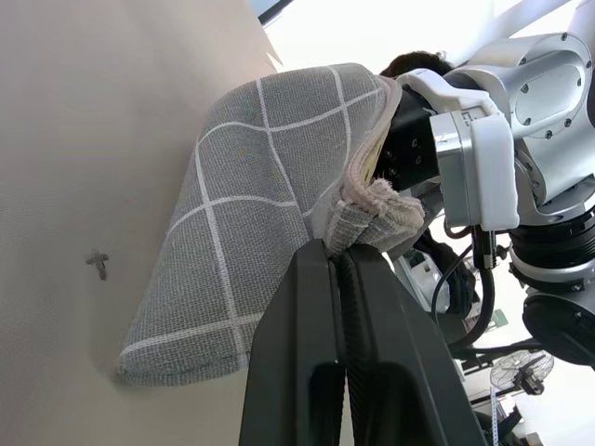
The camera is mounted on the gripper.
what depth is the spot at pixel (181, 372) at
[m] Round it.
0.10
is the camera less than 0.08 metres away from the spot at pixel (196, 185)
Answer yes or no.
no
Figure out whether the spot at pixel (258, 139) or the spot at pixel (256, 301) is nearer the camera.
spot at pixel (256, 301)
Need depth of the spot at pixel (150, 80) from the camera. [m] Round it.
0.17
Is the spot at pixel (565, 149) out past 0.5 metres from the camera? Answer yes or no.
no
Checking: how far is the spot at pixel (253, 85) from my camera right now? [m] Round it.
0.16
